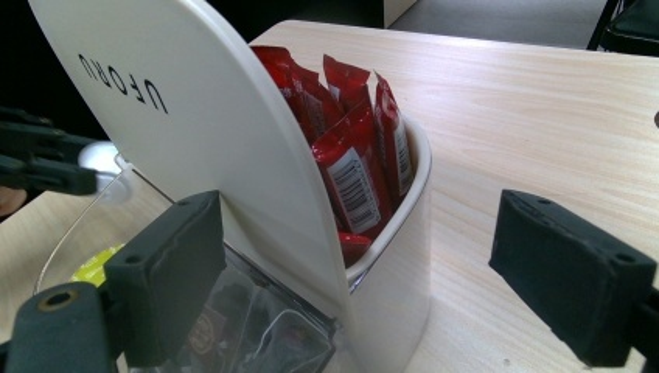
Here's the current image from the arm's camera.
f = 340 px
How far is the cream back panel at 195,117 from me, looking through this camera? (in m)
It's roughly 0.071 metres from the lens.
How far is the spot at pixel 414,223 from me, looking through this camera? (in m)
It's roughly 0.115 metres from the lens.
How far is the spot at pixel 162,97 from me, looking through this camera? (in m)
It's roughly 0.077 metres from the lens.
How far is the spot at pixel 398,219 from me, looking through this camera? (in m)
It's roughly 0.102 metres from the lens.
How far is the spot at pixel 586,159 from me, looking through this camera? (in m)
It's roughly 0.256 metres from the lens.
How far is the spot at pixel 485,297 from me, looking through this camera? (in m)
It's roughly 0.210 metres from the lens.
